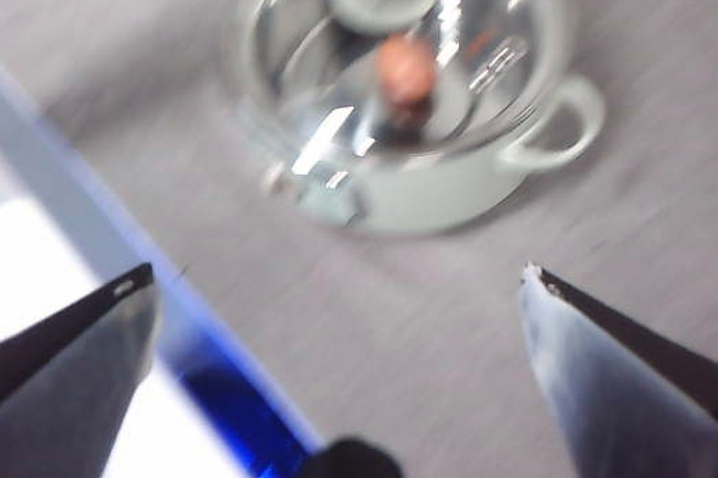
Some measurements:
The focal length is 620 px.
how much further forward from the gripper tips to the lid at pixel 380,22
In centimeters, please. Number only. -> 28.6
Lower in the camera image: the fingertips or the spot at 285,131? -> The fingertips
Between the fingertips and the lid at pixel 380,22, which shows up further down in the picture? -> The fingertips
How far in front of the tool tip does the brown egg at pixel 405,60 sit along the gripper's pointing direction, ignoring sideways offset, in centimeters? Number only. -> 36.2
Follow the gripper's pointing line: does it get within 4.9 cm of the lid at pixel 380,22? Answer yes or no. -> Yes
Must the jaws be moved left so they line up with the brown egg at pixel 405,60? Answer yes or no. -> No
